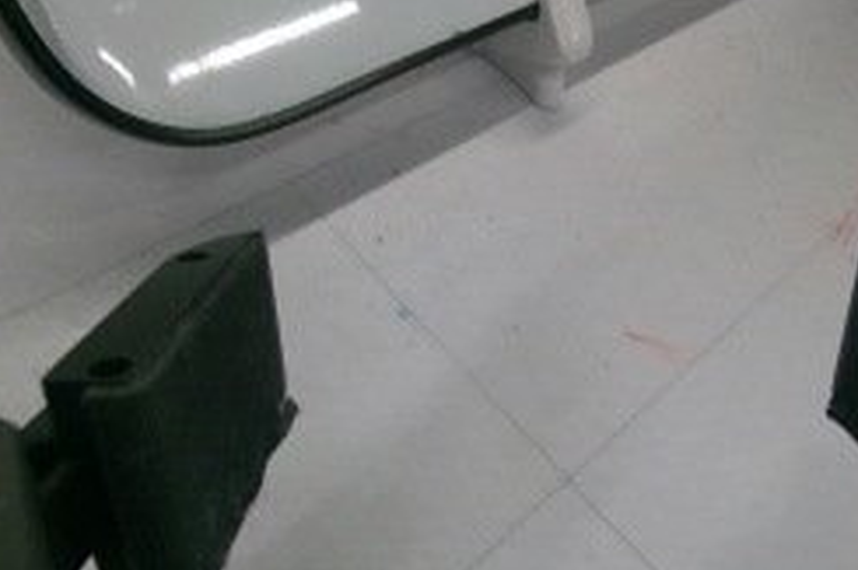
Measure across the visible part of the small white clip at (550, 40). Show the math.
True span ≈ 2.9 cm
Opposite edges: (514, 83), (584, 1)
Apparent span = √((584 - 514)² + (83 - 1)²) = 108 px
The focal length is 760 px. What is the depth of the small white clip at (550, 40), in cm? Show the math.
Depth = focal length · true span / apparent span = 760 · 2.9 / 108 = 20.4 cm
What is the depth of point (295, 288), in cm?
16.1
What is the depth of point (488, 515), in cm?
14.6
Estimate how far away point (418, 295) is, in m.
0.17
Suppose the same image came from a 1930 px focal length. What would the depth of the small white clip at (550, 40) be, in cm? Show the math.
Depth = focal length · true span / apparent span = 1930 · 2.9 / 108 = 51.8 cm
